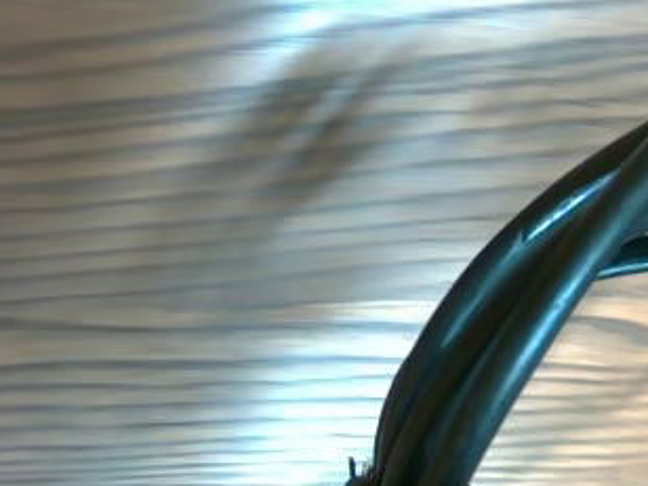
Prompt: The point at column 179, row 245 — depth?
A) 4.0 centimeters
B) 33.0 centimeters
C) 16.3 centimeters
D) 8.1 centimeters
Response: C

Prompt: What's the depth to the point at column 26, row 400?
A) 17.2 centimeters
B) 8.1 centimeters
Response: A

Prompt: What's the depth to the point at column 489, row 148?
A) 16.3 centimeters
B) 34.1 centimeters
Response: A

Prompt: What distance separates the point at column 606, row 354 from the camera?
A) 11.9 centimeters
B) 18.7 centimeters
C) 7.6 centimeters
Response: B

